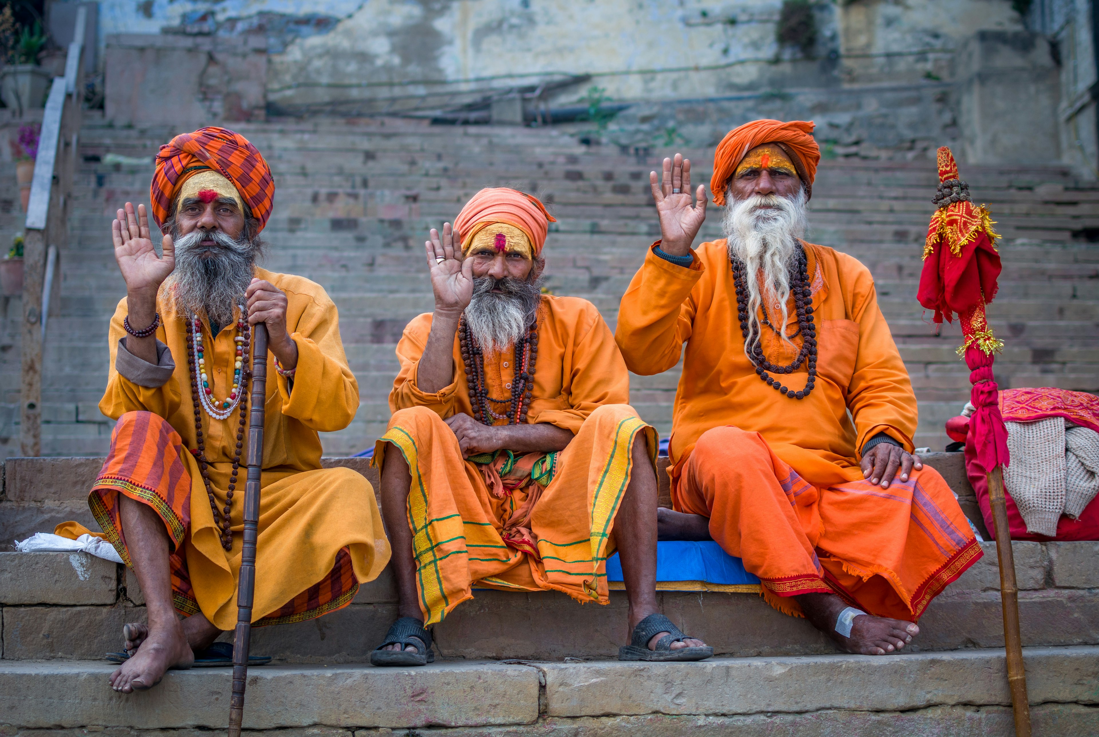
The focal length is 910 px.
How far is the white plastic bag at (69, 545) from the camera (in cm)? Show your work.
Edges: (15, 543), (119, 555)
True span ≈ 35.7 cm
Span in pixels = √((119 − 15)² + (555 − 543)²) = 105 px
Depth = focal length × true span ÷ span in pixels = 910 × 35.7 ÷ 105 = 309.4 cm
